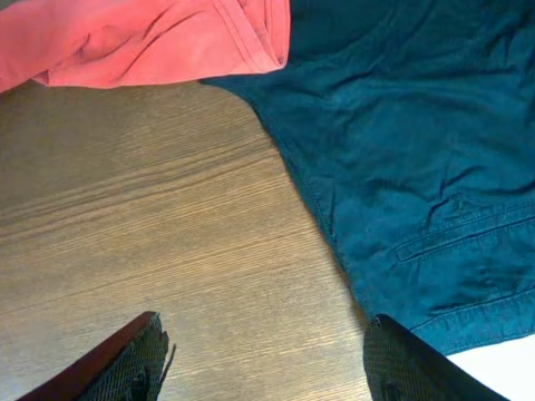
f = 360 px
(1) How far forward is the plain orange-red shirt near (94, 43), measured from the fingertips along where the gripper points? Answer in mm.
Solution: 288mm
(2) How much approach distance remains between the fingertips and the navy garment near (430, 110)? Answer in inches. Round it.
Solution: 10in
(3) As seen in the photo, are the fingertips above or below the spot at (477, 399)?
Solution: above
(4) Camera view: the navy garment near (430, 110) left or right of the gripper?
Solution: right
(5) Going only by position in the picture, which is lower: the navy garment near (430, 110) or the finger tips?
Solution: the finger tips
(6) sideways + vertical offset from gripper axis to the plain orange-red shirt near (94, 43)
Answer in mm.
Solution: left 158mm, then up 64mm
